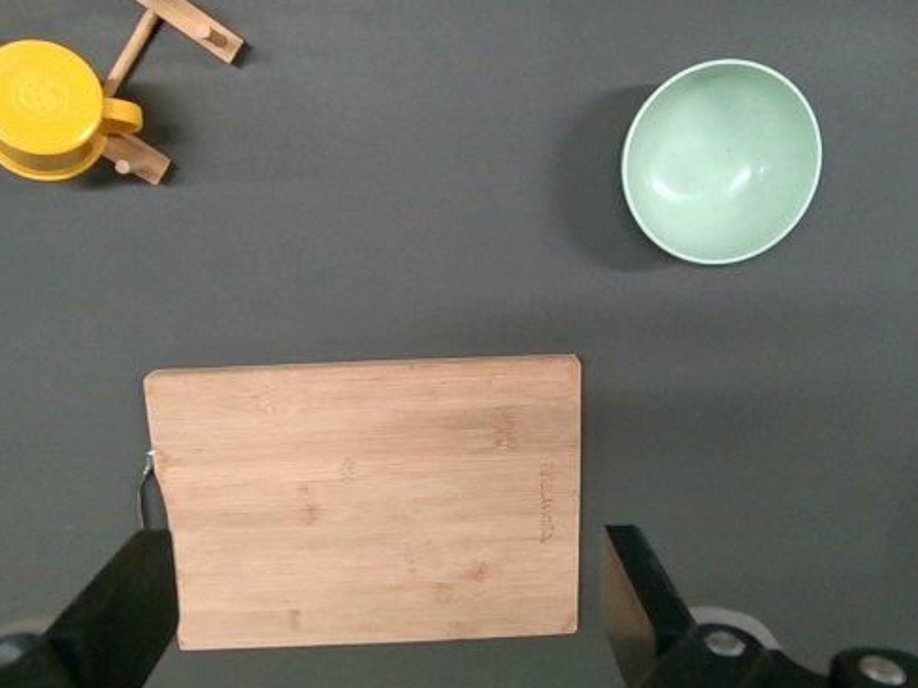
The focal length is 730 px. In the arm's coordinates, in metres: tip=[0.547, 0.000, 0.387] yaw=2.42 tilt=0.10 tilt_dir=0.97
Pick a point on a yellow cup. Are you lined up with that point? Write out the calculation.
Yellow cup: at (48, 119)
Going straight down, the gripper lands at: (417, 283)
Offset right in the picture ≈ -0.210 m
Offset up in the picture ≈ 0.120 m
Picture right, in the arm's axes = (cos(yaw), sin(yaw)) = (cos(2.42), sin(2.42)) = (-0.751, 0.661)
Picture up, in the arm's axes = (-sin(yaw), cos(yaw)) = (-0.661, -0.751)
Move = offset right × picture right + offset up × picture up = -0.210 × (-0.751, 0.661) + 0.120 × (-0.661, -0.751) = (0.078, -0.229) m
Goal = tip + move = (0.547, 0.000) + (0.078, -0.229) = (0.625, -0.229) m
Distance to move = √(0.078² + (-0.229)²) = 0.242 m
Lined up (within 0.02 m)? 0.242 ≥ 0.02, so no
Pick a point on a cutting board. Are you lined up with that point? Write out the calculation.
Cutting board: at (353, 502)
Going straight down, the gripper lands at: (417, 283)
Offset right in the picture ≈ -0.054 m
Offset up in the picture ≈ -0.172 m
Picture right, in the arm's axes = (cos(yaw), sin(yaw)) = (cos(2.42), sin(2.42)) = (-0.751, 0.661)
Picture up, in the arm's axes = (-sin(yaw), cos(yaw)) = (-0.661, -0.751)
Move = offset right × picture right + offset up × picture up = -0.054 × (-0.751, 0.661) + (-0.172) × (-0.661, -0.751) = (0.154, 0.093) m
Goal = tip + move = (0.547, 0.000) + (0.154, 0.093) = (0.701, 0.093) m
Distance to move = √(0.154² + 0.093²) = 0.180 m
Lined up (within 0.02 m)? 0.180 ≥ 0.02, so no
